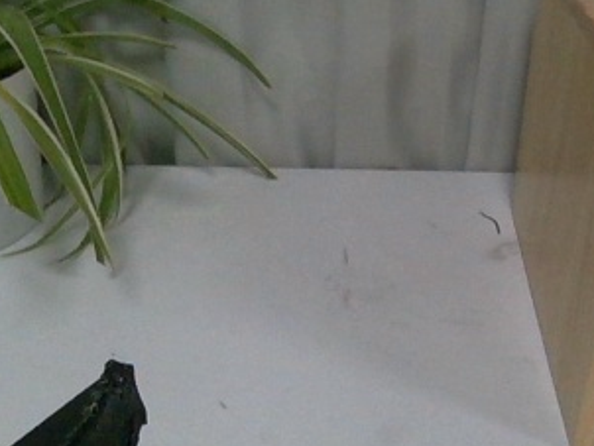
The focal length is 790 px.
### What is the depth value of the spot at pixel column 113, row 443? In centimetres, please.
9.5 cm

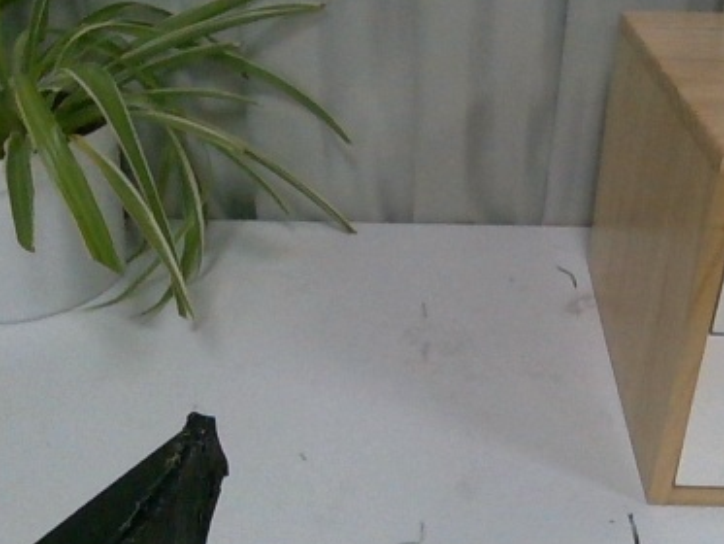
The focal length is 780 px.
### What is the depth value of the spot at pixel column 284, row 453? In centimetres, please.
46.9 cm

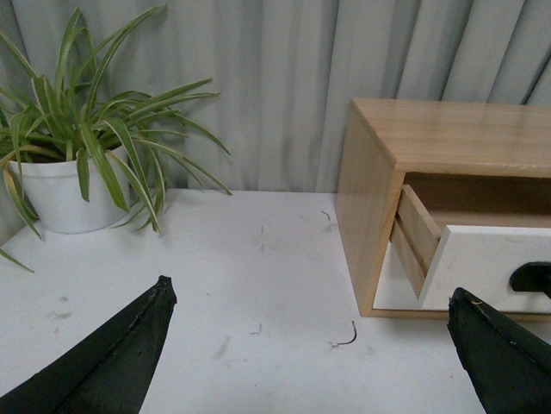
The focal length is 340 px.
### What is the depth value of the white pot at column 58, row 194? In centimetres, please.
50.4 cm

